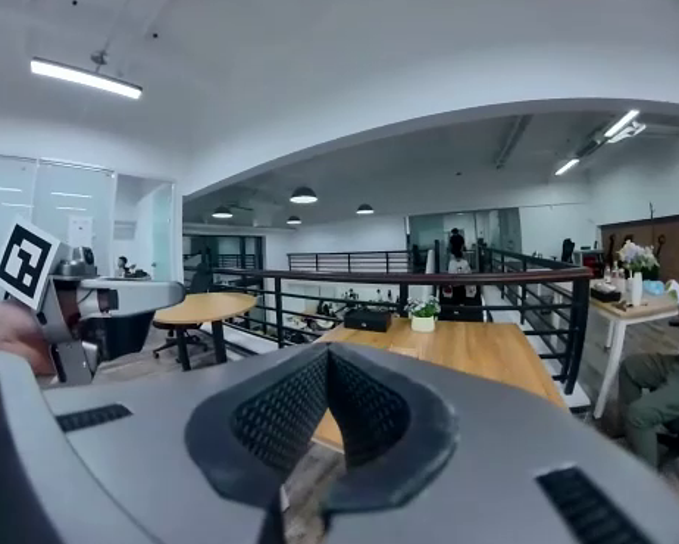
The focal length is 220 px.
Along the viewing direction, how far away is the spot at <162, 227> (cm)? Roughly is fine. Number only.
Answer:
303
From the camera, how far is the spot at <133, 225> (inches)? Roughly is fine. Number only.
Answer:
119
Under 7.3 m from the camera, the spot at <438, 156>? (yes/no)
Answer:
yes
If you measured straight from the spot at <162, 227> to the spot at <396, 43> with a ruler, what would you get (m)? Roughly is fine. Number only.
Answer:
4.09
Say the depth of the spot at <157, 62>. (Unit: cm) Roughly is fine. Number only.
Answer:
150
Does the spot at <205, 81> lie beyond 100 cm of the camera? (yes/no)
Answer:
yes
